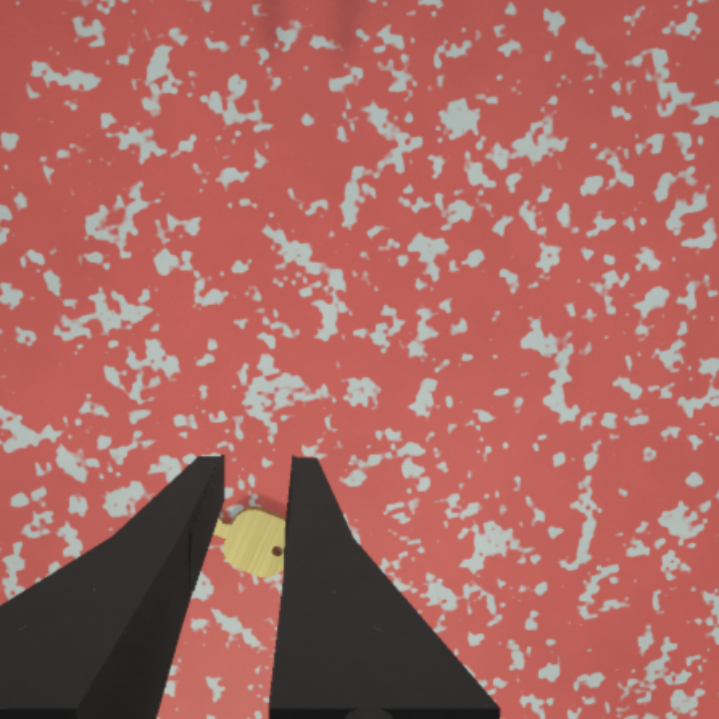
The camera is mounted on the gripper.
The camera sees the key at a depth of 21.0 centimetres.
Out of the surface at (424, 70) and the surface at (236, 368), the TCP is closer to the surface at (236, 368).
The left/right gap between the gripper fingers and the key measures 0.9 centimetres left.
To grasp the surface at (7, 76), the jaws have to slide left.
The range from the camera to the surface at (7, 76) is 18.9 centimetres.
